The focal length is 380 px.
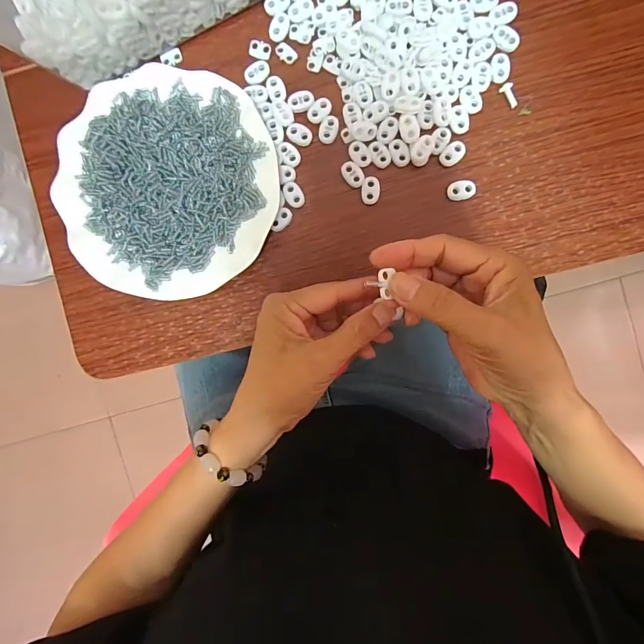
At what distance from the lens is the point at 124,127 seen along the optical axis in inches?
12.20

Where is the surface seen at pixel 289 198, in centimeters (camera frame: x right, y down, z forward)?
(-2.7, -10.6, 32.3)

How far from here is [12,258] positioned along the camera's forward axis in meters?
0.629

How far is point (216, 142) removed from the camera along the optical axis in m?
0.309

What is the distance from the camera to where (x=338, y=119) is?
0.315 m

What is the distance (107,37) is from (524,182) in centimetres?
35.2

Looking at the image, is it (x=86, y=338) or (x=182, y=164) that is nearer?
(x=182, y=164)

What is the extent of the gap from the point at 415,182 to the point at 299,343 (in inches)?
6.95

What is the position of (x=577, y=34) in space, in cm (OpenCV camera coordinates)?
(20.9, -23.6, 30.1)

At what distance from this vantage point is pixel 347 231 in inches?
12.98

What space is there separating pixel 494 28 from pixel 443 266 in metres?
0.220

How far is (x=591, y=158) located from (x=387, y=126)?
6.74 inches

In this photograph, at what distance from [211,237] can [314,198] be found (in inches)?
3.69

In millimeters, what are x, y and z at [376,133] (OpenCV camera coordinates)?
(46, -158, 312)

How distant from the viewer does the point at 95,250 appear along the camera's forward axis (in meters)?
0.322

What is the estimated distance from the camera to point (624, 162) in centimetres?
30.6

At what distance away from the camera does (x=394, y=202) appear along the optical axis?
0.320 meters

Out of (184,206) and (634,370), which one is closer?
(184,206)

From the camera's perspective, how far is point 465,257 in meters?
0.230

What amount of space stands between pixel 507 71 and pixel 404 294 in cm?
22.8

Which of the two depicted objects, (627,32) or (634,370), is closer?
(627,32)
